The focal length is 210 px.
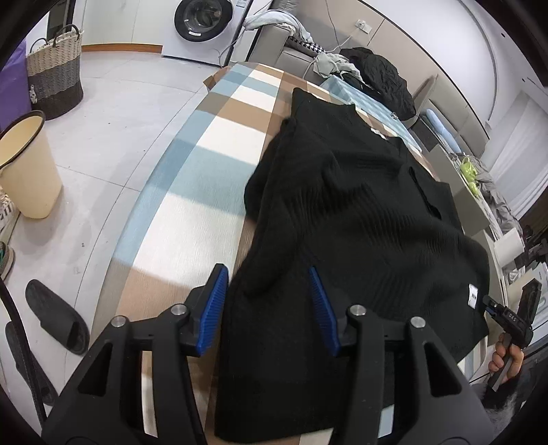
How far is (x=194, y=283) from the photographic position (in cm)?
13.9

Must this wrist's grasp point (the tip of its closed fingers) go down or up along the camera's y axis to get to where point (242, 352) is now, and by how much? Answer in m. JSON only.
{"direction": "down", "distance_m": 0.052}

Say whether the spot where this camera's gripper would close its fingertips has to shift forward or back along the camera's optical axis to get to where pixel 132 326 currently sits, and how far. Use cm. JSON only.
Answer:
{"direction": "back", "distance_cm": 6.7}

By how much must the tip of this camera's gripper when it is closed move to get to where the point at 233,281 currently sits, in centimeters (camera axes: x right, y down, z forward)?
(-2.4, 0.9, 0.8)

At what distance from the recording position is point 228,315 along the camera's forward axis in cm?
12.5

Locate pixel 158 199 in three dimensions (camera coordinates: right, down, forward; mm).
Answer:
(-94, -15, 163)

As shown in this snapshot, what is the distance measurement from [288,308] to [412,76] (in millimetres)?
3094

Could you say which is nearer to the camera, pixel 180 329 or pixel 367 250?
pixel 180 329

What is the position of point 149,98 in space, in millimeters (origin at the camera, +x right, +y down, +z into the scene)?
(-762, -763, 1046)

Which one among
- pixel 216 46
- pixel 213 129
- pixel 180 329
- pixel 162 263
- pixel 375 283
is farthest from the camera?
pixel 216 46

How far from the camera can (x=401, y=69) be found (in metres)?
1.746

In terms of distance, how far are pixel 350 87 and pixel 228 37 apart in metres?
1.169

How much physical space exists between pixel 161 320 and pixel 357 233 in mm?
190

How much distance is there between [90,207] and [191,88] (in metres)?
1.123

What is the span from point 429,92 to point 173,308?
3252 mm

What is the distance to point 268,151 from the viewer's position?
8.98 inches

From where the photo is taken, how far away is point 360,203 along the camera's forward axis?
0.698 ft

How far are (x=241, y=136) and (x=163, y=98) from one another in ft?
4.123

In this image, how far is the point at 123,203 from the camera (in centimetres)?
65.8

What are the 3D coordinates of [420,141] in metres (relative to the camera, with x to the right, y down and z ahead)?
(1.994, -0.997, 2.122)

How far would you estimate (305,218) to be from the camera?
18.9cm

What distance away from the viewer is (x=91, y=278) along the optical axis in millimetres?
480

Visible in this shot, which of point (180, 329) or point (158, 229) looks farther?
point (158, 229)

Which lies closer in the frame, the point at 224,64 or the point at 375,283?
the point at 375,283

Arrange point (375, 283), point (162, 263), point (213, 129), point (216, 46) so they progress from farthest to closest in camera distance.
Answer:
point (216, 46) → point (213, 129) → point (375, 283) → point (162, 263)

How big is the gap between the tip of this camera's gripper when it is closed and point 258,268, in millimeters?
15

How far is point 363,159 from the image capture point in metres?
0.281
